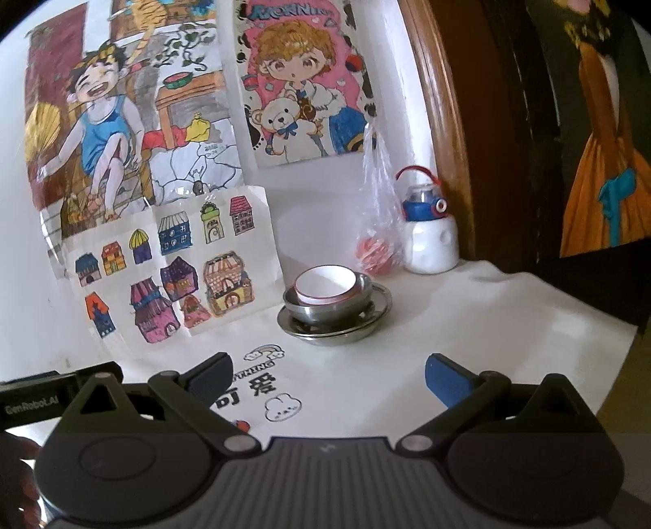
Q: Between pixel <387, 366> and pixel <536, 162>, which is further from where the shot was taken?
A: Pixel <536, 162>, I'd say.
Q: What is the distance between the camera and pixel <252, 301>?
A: 52.7 centimeters from the camera.
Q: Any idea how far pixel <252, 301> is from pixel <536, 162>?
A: About 71.6 centimeters apart.
